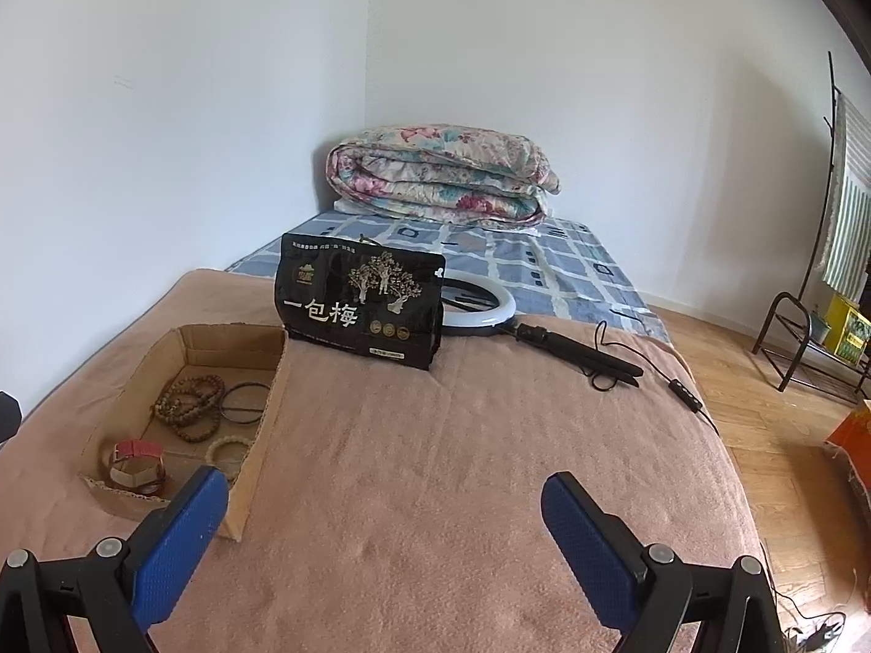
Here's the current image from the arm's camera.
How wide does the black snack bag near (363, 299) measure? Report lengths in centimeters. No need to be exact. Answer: 15 cm.
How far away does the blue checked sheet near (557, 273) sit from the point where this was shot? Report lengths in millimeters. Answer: 844 mm.
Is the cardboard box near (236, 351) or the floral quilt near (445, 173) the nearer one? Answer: The cardboard box.
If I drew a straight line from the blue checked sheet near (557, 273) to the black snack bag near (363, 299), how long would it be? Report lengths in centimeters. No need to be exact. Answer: 59 cm.
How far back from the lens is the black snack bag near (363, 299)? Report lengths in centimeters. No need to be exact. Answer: 49 cm.
